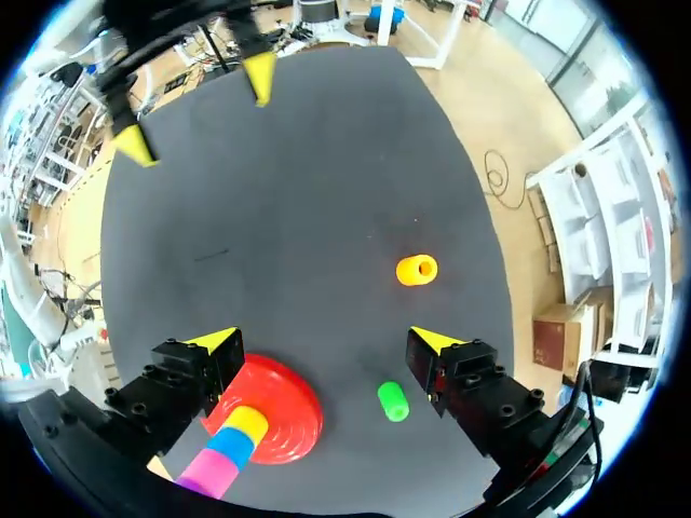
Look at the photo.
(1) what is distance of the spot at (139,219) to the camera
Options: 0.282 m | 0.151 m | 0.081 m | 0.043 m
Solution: 0.282 m
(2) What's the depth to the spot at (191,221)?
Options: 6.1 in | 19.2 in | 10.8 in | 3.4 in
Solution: 10.8 in
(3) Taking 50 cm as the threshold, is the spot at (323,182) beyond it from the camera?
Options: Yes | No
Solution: No
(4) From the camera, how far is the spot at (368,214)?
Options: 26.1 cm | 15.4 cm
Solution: 26.1 cm
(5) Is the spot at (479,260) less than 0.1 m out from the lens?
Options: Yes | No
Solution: No
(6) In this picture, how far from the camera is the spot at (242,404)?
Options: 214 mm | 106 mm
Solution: 214 mm
